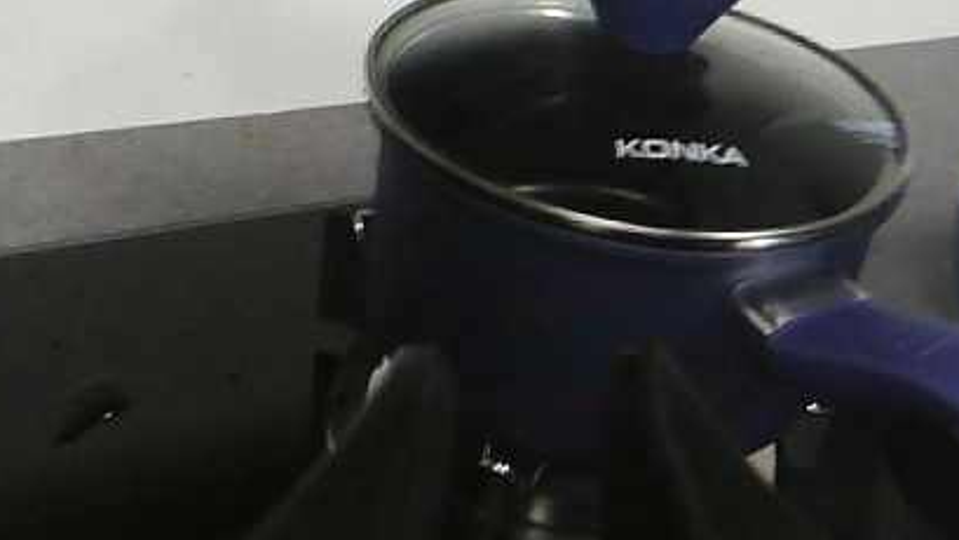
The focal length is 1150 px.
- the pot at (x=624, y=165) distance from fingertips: 19.3 centimetres
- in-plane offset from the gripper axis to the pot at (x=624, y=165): right: 2.7 centimetres; down: 5.2 centimetres
